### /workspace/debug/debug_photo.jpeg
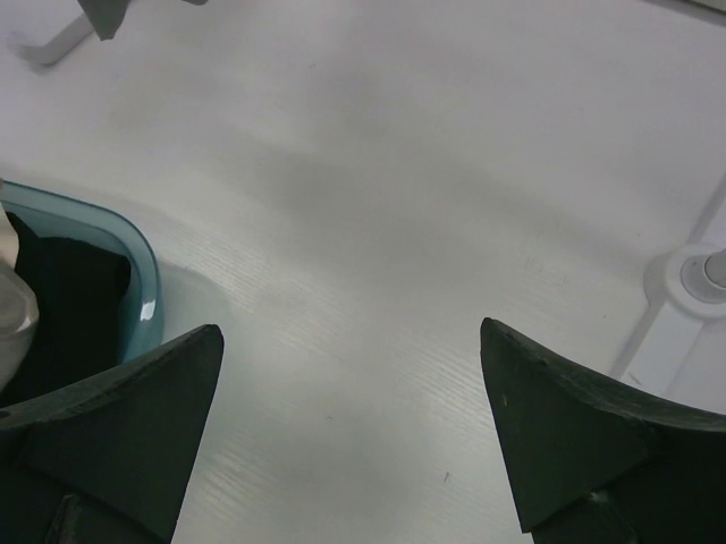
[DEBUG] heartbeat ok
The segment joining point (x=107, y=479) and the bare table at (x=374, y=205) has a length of 308 millimetres.
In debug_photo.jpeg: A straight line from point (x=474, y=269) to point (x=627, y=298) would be 117 millimetres long.
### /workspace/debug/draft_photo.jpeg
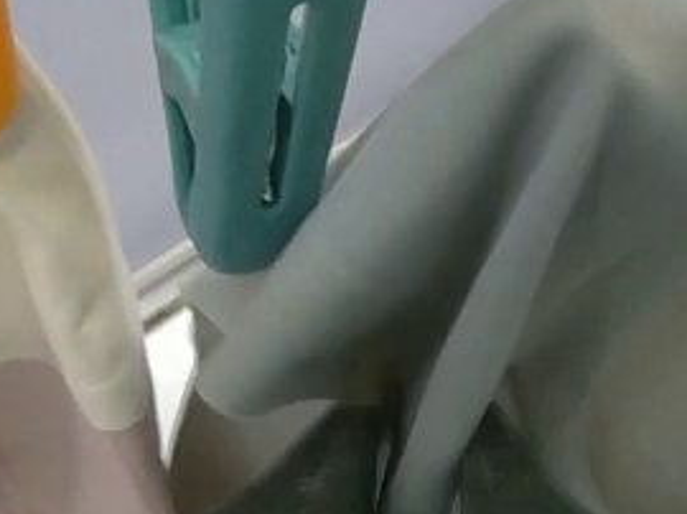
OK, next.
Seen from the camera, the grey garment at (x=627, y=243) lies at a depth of 124 millimetres.
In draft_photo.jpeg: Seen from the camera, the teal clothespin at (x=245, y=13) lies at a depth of 104 millimetres.
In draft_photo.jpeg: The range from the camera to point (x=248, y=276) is 139 millimetres.
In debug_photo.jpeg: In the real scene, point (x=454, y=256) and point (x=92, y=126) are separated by 349 millimetres, point to point.
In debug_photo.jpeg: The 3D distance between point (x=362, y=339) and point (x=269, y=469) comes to 114 millimetres.
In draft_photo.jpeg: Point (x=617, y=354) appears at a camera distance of 140 millimetres.
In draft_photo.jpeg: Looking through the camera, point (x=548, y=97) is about 112 millimetres away.
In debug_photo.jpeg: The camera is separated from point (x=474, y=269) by 350 millimetres.
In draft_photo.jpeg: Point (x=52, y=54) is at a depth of 492 millimetres.
